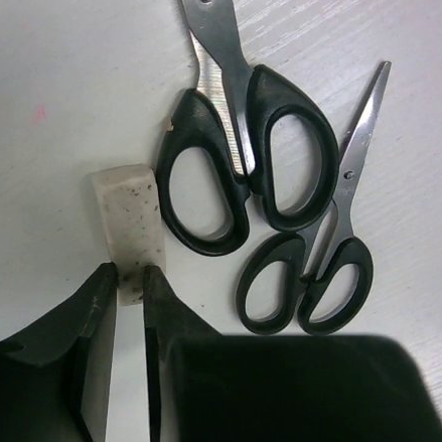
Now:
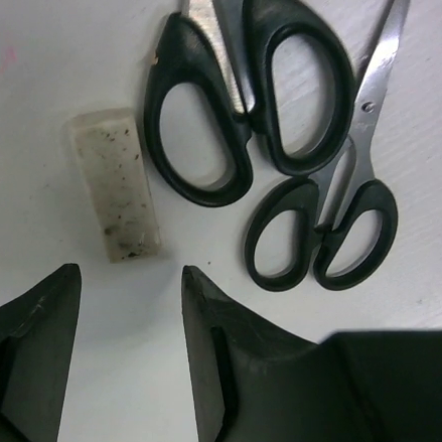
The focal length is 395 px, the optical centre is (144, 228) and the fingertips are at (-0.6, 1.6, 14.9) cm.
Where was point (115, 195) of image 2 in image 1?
[134, 244]
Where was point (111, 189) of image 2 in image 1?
[131, 238]
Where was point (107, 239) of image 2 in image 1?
[123, 284]
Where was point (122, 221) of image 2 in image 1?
[138, 267]
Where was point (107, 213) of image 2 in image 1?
[126, 261]
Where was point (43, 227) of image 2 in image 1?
[54, 266]
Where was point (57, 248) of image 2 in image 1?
[63, 286]
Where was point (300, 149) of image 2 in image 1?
[290, 207]
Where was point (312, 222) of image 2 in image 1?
[298, 272]
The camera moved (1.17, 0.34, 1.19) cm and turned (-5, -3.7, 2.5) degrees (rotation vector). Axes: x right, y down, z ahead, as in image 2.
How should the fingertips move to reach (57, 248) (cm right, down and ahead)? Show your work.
Match in image 1: (63, 286)
Lens distortion: small
With the camera's turn undone = (63, 286) rotated by (5, 3.7, -2.5) degrees = (92, 254)
Shift in x = 92 − 57 = 35 px
Pixels from centre = 92 − 144 = -52 px
Depth = (focal length × move right − pixels from centre × move ahead) / shift = (395 × 1.17 − (-52) × 1.19) / 35 = (462.15 − (-61.88)) / 35 = 524.03 / 35 = 15.0 cm
Right of the camera = (x − centre x) × depth / focal length = (57 − 144) × 15.0 / 395 = -3.3 cm
Down from the camera = (y − centre y) × depth / focal length = (248 − 228) × 15.0 / 395 = 0.8 cm
Offset = (right, down, depth) − fingertips = (-3.3, 0.8, 15.0) − (-0.6, 1.6, 14.9) = (-2.7, -0.8, 0.1) cm
Would closing now pinch that exact spot? maybe
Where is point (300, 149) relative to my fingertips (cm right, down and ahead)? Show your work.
Match in image 1: (290, 207)
Lens distortion: small
With the camera's turn undone = (290, 207) rotated by (5, 3.7, -2.5) degrees = (319, 164)
Shift in x = 319 − 300 = 19 px
Pixels from centre = 319 − 144 = 175 px
Depth = (focal length × move right − pixels from centre × move ahead) / shift = (395 × 1.17 − 175 × 1.19) / 19 = (462.15 − 208.25) / 19 = 253.9 / 19 = 13.4 cm
Right of the camera = (x − centre x) × depth / focal length = (300 − 144) × 13.4 / 395 = 5.3 cm
Down from the camera = (y − centre y) × depth / focal length = (149 − 228) × 13.4 / 395 = -2.7 cm
Offset = (right, down, depth) − fingertips = (5.3, -2.7, 13.4) − (-0.6, 1.6, 14.9) = (5.9, -4.3, -1.5) cm
Would closing now pinch that exact spot? no
